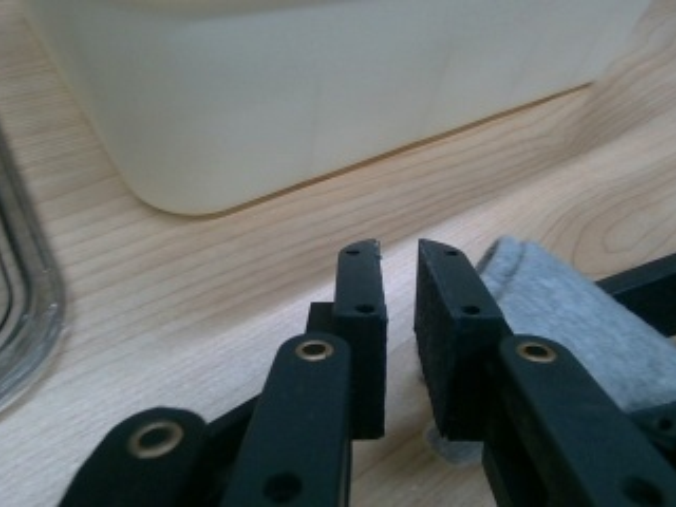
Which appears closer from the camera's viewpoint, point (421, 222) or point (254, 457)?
point (254, 457)

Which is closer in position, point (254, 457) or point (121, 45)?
point (254, 457)

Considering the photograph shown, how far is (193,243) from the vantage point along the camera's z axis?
15.2cm

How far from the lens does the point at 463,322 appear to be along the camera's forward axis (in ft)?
0.24

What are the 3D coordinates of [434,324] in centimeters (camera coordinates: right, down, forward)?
(1.8, 1.3, 8.7)

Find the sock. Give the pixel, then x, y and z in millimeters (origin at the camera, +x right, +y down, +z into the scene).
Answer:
(581, 317), at (50, 13, 91)

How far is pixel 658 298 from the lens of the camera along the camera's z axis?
11.2cm

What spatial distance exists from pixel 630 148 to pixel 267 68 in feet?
0.66

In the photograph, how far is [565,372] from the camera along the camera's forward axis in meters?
0.06

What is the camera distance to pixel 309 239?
0.527ft

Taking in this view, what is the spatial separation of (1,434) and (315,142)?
11.8 centimetres

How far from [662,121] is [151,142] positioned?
0.28 metres

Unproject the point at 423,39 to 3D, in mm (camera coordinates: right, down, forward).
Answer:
(28, -71, 150)

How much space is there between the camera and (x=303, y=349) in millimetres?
71

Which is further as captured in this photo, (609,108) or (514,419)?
(609,108)

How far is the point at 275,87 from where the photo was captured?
0.13m

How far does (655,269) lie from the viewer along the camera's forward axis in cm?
11.5

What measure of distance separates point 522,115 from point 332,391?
22.1 centimetres
